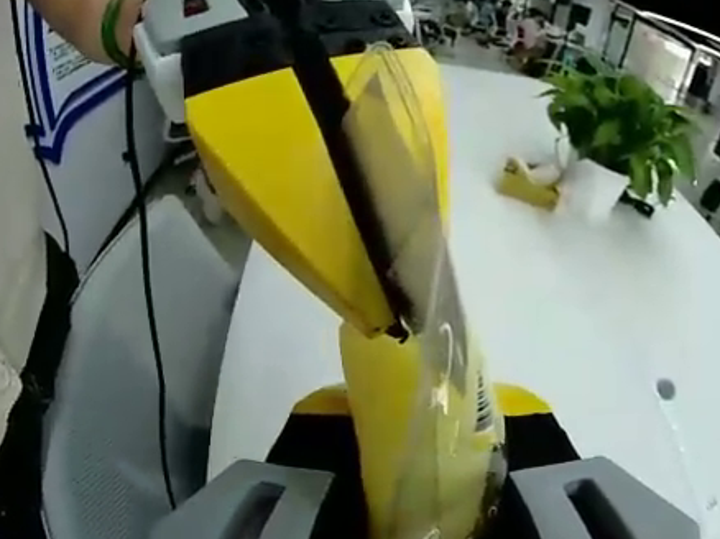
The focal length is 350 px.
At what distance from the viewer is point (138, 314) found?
32.6 cm

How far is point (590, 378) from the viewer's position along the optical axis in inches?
14.65

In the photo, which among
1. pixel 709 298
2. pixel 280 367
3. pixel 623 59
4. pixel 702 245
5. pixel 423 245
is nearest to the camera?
pixel 423 245

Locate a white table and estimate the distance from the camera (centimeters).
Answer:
(635, 317), 43.5 centimeters

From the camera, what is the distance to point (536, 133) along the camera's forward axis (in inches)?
36.44

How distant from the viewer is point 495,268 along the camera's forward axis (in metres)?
0.52

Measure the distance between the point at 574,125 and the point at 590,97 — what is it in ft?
0.25

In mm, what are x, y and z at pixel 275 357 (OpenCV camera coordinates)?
(-106, 108, 408)

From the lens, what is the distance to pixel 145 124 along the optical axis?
1759mm

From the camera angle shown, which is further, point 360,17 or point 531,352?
point 531,352

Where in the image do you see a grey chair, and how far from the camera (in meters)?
[142,334], 0.325 meters

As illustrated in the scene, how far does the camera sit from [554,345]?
41.3 cm

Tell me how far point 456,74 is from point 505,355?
1406 millimetres

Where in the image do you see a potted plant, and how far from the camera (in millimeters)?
(618,130), 448 millimeters

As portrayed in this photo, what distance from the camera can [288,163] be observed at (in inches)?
1.91

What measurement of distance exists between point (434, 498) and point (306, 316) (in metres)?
0.41

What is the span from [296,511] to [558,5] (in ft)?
20.69

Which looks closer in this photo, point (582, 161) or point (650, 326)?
point (650, 326)

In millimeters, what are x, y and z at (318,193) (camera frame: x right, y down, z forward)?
(-6, -11, 49)

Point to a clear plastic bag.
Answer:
(418, 268)

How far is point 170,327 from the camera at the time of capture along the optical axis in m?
0.36
